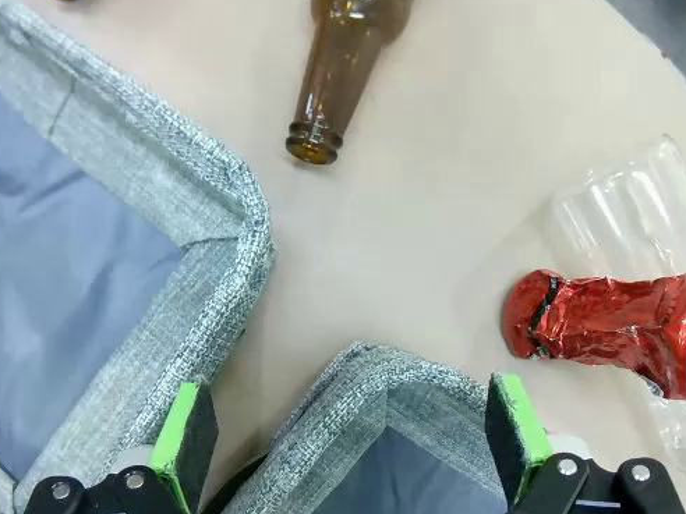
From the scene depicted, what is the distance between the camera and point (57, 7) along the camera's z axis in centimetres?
25.3

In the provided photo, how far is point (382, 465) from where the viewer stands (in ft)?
0.78

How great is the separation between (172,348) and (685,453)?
34.0 cm

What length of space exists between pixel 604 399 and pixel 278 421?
19.7cm

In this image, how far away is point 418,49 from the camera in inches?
11.17

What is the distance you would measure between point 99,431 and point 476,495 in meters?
0.19

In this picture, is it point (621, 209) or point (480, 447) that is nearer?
point (480, 447)

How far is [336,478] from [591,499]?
0.541ft

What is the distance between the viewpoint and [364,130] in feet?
0.89

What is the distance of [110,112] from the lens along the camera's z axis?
192 millimetres

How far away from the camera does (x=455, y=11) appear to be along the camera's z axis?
0.29m

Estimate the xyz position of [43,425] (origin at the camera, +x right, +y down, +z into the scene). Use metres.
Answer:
(-0.154, 0.087, 0.220)

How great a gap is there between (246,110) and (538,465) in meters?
0.23

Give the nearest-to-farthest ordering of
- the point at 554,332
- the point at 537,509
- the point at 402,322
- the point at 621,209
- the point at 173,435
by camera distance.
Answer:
the point at 537,509, the point at 173,435, the point at 554,332, the point at 402,322, the point at 621,209

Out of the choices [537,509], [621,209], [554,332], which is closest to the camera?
[537,509]

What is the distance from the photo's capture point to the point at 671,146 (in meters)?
0.31

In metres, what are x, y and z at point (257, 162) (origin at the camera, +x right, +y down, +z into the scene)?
(-0.045, -0.050, 0.261)

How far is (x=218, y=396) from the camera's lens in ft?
0.80

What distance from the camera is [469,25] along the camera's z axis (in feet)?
0.96

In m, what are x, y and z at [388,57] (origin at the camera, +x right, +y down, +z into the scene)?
(0.027, -0.117, 0.280)

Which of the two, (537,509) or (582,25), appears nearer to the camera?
(537,509)
